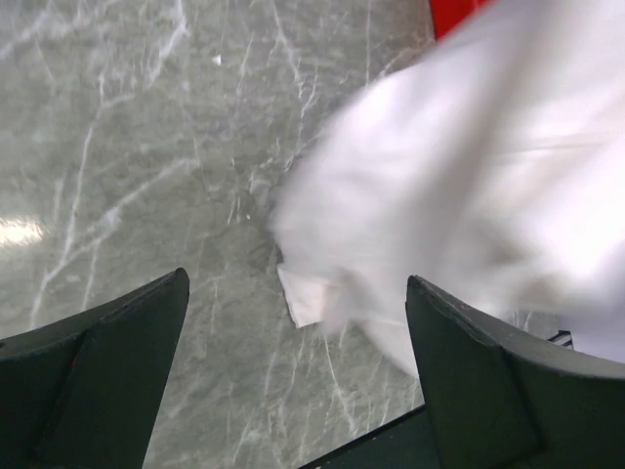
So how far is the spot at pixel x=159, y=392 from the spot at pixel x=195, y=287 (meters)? approx. 0.225m
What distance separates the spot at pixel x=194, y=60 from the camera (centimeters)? approx. 36.5cm
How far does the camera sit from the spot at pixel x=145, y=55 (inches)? approx. 13.3in
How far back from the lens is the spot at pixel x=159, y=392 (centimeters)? approx. 12.4cm
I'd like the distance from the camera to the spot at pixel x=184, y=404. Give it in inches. approx. 12.8in
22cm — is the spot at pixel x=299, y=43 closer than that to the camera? no
